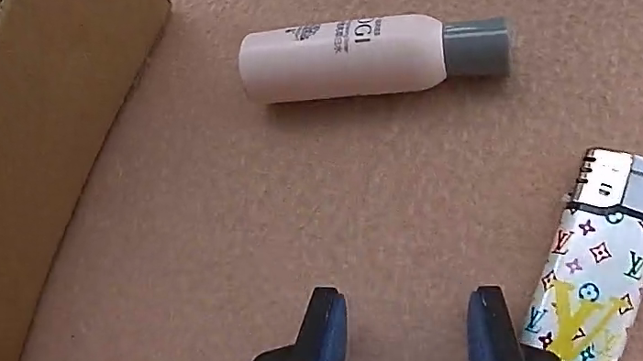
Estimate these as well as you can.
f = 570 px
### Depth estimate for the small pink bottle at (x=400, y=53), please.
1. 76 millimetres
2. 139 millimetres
2

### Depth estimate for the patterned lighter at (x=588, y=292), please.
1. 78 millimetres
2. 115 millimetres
2

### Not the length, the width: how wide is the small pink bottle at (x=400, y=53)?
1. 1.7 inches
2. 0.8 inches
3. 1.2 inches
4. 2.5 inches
2

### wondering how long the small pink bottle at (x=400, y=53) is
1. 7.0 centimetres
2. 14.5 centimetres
1

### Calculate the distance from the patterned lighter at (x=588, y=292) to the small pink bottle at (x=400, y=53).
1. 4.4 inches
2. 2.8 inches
2

